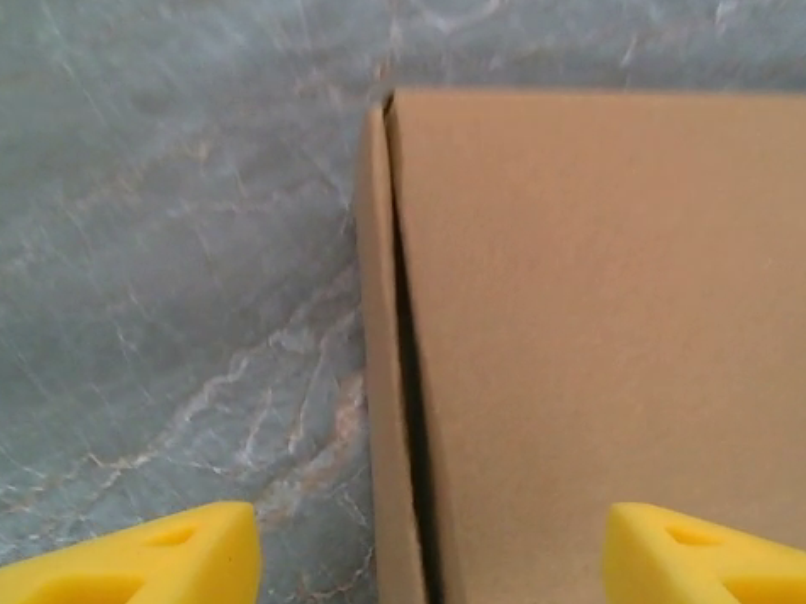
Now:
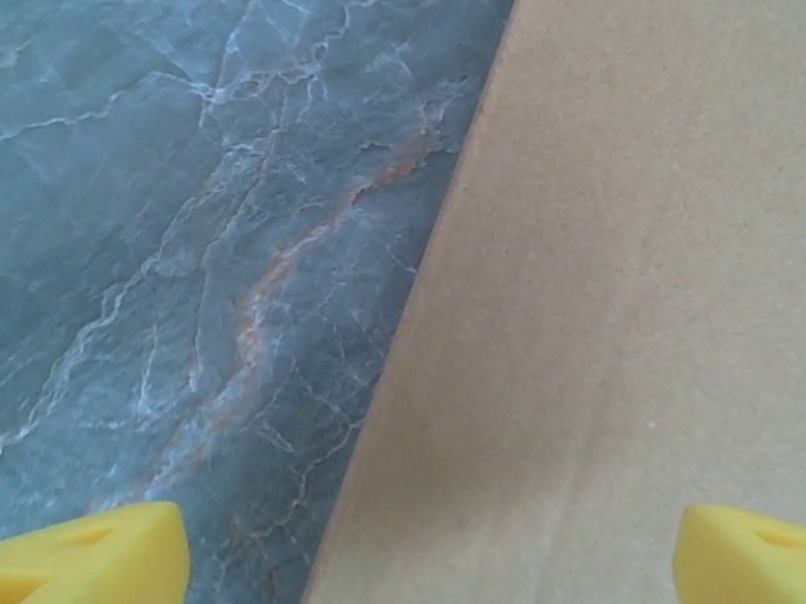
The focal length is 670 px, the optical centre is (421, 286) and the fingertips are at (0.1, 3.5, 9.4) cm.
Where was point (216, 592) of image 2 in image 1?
out of view
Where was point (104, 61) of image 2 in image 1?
[274, 167]
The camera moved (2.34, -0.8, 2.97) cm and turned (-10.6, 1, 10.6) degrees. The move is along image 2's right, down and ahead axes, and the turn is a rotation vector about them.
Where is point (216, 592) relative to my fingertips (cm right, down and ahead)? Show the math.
In image 1: out of view, so can't triangulate
Depth by eye ≈ 16.7 cm
Right of the camera = (x − centre x) × depth / focal length = (216 − 421) × 16.7 / 670 = -5.1 cm
Down from the camera = (y − centre y) × depth / focal length = (592 − 286) × 16.7 / 670 = 7.6 cm
From the fingertips = (right, down, depth) − fingertips = (-5.1, 7.6, 16.7) − (0.1, 3.5, 9.4) = (-5.2, 4.1, 7.3) cm
Would closing now pinch that exact spot? no
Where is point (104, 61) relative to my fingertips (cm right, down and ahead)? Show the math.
In image 1: (274, 167)
Lens distortion: small
Without the rotation = (274, 167) rotated by (10.6, -1, -10.6) degrees = (222, 66)
Disparity in x = 222 − 104 = 118 px
Pixels from centre = 222 − 421 = -199 px
Depth = (focal length × move right − pixels from centre × move ahead) / disparity = (670 × 2.34 − (-199) × 2.97) / 118 = (1567.8 − (-591.03)) / 118 = 2158.83 / 118 = 18.3 cm
Right of the camera = (x − centre x) × depth / focal length = (104 − 421) × 18.3 / 670 = -8.7 cm
Down from the camera = (y − centre y) × depth / focal length = (61 − 286) × 18.3 / 670 = -6.1 cm
From the fingertips = (right, down, depth) − fingertips = (-8.7, -6.1, 18.3) − (0.1, 3.5, 9.4) = (-8.8, -9.6, 8.9) cm
Would closing now pinch that exact spot? no
